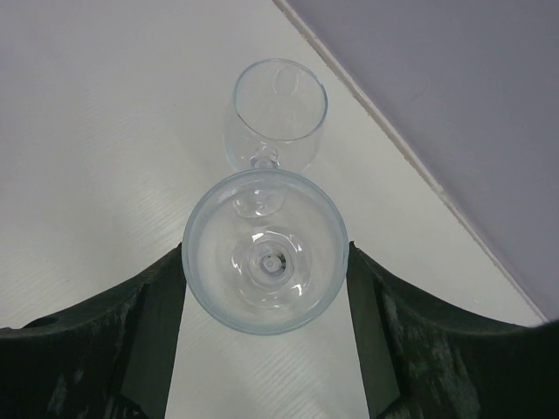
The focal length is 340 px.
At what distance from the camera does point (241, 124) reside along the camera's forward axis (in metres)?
0.221

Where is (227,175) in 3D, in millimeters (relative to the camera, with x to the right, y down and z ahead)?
(-65, -43, 408)

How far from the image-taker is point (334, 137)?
446mm

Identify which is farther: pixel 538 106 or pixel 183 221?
pixel 183 221

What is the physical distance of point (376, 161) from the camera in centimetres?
44.6

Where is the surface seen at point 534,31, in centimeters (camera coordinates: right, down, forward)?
(19.7, -14.0, 26.5)

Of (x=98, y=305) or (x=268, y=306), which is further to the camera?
(x=268, y=306)

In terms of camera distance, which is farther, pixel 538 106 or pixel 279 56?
pixel 279 56

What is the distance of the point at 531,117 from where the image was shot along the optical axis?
1.000 ft

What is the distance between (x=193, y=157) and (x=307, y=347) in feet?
0.831

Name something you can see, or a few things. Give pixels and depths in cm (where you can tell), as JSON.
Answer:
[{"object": "white table", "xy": [87, 131], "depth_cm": 39.8}, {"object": "wine glass", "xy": [265, 264]}]

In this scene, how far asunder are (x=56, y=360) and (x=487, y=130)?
0.400 meters

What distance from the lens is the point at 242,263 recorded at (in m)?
0.174

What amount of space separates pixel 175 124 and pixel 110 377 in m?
0.378

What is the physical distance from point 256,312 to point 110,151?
320mm

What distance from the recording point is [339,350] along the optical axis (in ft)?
1.230

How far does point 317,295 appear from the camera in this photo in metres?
0.162

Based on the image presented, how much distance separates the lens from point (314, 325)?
1.240 ft
